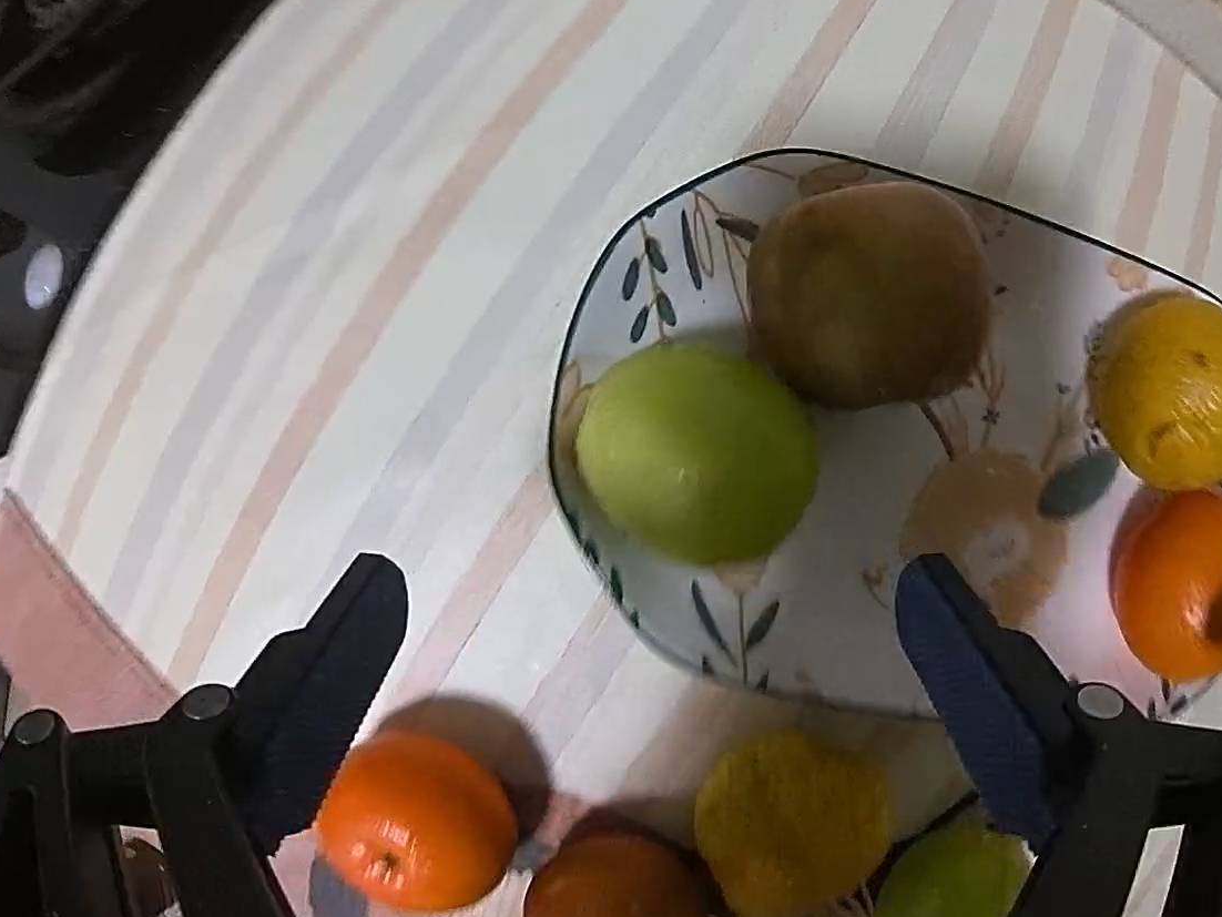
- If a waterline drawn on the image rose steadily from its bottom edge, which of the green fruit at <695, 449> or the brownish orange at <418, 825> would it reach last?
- The green fruit.
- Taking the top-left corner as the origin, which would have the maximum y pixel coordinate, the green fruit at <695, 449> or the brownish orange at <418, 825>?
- The brownish orange.
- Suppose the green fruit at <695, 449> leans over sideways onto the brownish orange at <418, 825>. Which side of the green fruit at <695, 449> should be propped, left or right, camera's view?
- Left.
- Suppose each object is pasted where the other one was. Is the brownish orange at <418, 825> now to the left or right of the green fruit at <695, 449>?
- Right.
